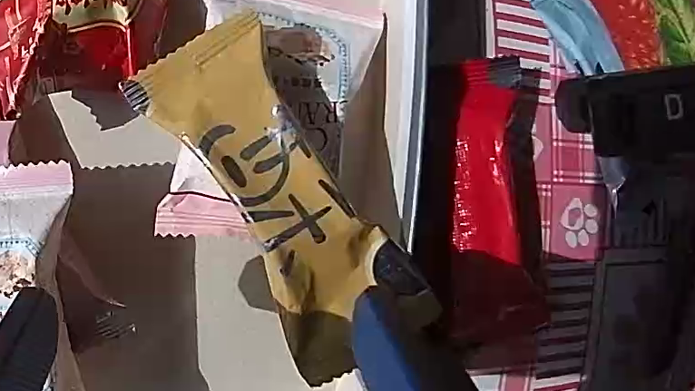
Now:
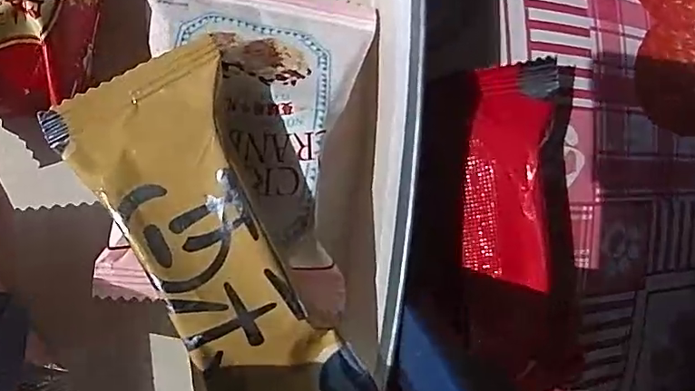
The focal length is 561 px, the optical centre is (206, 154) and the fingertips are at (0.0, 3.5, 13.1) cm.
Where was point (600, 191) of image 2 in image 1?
[558, 172]
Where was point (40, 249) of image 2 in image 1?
[104, 203]
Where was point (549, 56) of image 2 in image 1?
[513, 57]
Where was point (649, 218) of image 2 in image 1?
[604, 198]
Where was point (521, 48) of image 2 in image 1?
[490, 51]
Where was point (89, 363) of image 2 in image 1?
[143, 303]
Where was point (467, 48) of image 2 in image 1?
[446, 49]
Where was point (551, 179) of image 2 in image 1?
[516, 159]
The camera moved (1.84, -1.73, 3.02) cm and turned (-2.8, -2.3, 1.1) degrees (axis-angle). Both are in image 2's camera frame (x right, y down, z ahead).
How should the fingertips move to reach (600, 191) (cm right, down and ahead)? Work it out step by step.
Match in image 1: (558, 172)
Lens distortion: too large to triangulate
Depth by eye ≈ 13.6 cm
Right of the camera ≈ 11.7 cm
Down from the camera ≈ 1.1 cm
From the fingertips = (right, down, depth) − fingertips = (11.7, 1.1, 13.6) − (0.0, 3.5, 13.1) = (11.7, -2.4, 0.5) cm
Between the fingers? no
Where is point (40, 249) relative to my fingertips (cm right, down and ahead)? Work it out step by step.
Match in image 1: (104, 203)
Lens distortion: small
Without the rotation = (104, 203) rotated by (2.8, 2.3, -1.1) degrees = (128, 177)
Disparity in x = 128 − 40 = 88 px
Pixels from centre = 128 − 206 = -78 px
Depth = (focal length × move right − pixels from centre × move ahead) ÷ disparity = (561 × 1.84 − (-78) × 3.02) ÷ 88 = (1032.24 − (-235.56)) ÷ 88 = 1267.8 ÷ 88 = 14.4 cm
Right of the camera ≈ -4.4 cm
Down from the camera ≈ 2.6 cm
From the fingertips = (right, down, depth) − fingertips = (-4.4, 2.6, 14.4) − (0.0, 3.5, 13.1) = (-4.4, -0.9, 1.3) cm
Between the fingers? no
